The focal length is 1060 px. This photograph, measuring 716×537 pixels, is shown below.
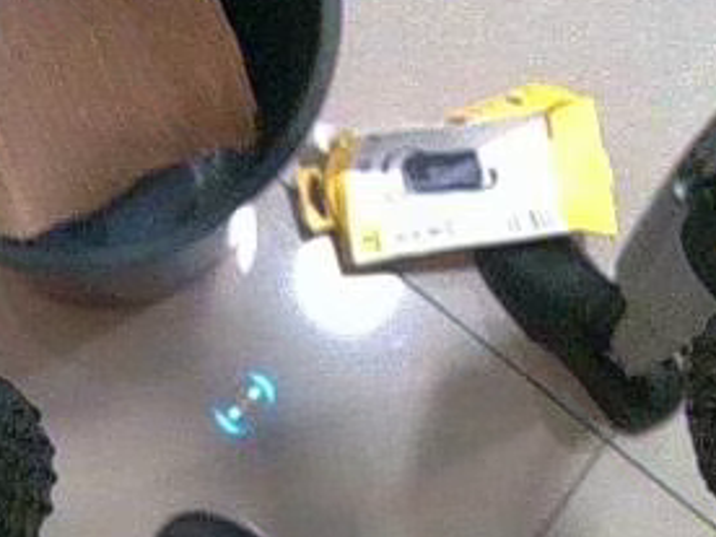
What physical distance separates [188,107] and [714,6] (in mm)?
393

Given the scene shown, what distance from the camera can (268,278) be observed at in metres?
0.69

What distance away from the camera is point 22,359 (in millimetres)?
659

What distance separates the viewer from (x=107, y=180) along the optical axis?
23.30 inches

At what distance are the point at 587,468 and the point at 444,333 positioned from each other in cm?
12.9

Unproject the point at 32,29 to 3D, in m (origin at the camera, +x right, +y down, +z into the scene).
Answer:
(-0.181, -0.132, 0.582)

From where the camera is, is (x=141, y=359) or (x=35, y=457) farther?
(x=141, y=359)

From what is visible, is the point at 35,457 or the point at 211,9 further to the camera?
the point at 211,9

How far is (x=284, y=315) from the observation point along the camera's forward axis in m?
0.69

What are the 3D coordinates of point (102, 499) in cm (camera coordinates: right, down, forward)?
(-16.2, 14.6, 65.2)

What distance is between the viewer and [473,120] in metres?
0.69

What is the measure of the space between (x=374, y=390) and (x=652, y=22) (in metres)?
0.32

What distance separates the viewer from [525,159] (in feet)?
2.28

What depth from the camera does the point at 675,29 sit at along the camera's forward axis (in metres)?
0.76

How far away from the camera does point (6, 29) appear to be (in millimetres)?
579

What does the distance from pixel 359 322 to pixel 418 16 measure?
0.699 ft
